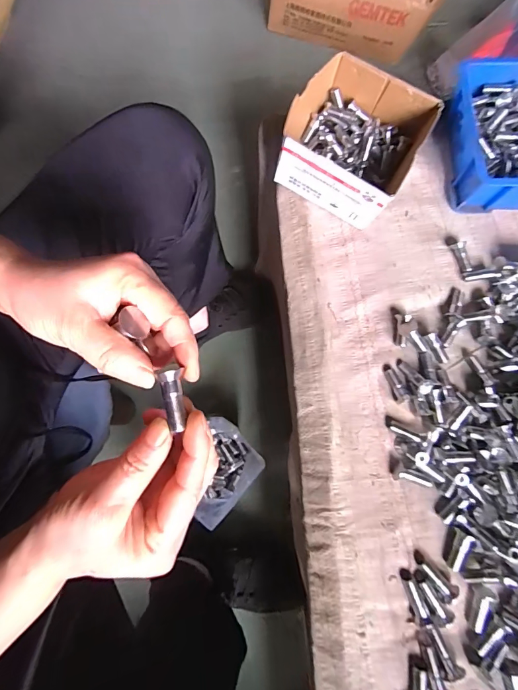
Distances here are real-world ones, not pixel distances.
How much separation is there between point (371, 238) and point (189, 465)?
0.35 m

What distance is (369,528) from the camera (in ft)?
1.33

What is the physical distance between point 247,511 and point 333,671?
29.9 cm

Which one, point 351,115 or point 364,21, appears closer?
point 351,115

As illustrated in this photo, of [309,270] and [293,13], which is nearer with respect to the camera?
[309,270]

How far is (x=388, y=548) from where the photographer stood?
40.7 centimetres

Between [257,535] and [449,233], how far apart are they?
1.682ft

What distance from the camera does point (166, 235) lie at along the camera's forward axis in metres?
0.38

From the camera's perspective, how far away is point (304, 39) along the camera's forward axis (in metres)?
0.84

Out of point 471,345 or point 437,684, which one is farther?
point 471,345

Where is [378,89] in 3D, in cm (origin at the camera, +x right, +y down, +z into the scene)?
(14.2, -30.7, 41.3)

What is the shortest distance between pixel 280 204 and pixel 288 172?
0.05 m

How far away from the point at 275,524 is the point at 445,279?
1.490 ft

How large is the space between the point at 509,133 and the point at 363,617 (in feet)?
1.82

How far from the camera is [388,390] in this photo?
426mm

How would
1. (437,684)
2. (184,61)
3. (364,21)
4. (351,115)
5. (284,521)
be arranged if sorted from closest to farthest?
(437,684)
(351,115)
(284,521)
(364,21)
(184,61)

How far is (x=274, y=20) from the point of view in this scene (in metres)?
0.82

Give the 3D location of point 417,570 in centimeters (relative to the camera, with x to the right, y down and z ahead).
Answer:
(14.5, 19.8, 40.4)

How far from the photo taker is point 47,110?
30.50 inches

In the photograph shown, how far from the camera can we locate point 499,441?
1.349 feet

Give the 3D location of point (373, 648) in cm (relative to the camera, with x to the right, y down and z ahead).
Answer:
(10.0, 25.8, 39.7)

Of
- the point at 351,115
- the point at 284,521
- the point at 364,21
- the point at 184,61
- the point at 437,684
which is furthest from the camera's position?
the point at 184,61

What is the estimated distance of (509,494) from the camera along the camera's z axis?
403mm
